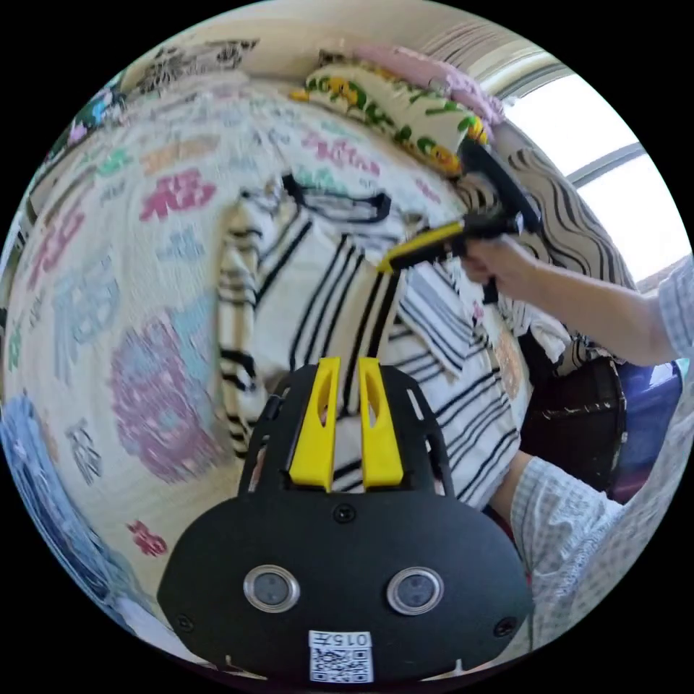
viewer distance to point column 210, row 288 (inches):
9
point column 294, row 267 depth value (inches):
11
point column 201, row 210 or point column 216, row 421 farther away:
point column 201, row 210
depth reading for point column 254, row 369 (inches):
9
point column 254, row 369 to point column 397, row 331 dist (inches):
9
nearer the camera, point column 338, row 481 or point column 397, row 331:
point column 338, row 481
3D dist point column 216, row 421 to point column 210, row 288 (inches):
7
